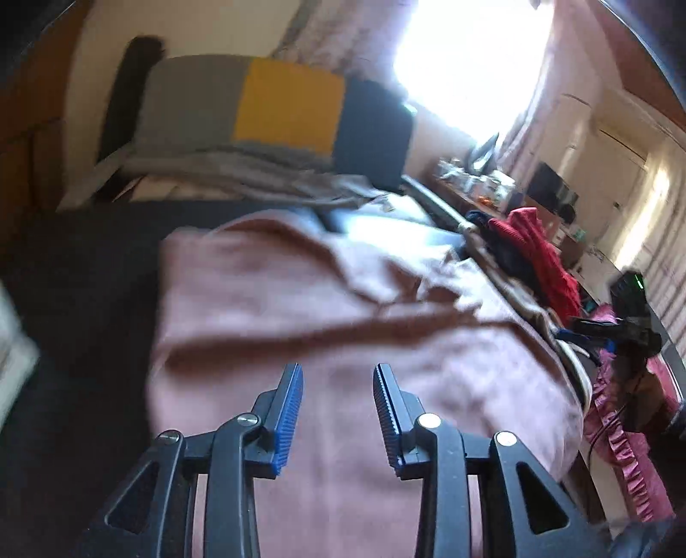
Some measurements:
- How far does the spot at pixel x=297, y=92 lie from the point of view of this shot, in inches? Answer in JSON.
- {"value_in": 27.3}
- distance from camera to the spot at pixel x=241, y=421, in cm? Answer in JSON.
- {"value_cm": 6.7}
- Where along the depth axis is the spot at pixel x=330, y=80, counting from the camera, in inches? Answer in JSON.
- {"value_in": 27.9}
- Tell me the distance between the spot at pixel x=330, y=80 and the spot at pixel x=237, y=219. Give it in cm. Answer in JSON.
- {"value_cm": 74.7}
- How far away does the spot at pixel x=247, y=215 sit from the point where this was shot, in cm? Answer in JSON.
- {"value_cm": 37.5}
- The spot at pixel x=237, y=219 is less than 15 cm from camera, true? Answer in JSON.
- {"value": false}
